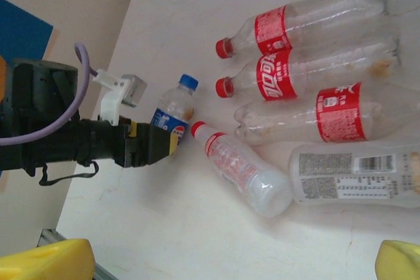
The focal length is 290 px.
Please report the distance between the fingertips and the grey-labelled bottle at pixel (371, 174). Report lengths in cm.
20.7 cm

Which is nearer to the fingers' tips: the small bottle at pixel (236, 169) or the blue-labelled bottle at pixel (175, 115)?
the small bottle

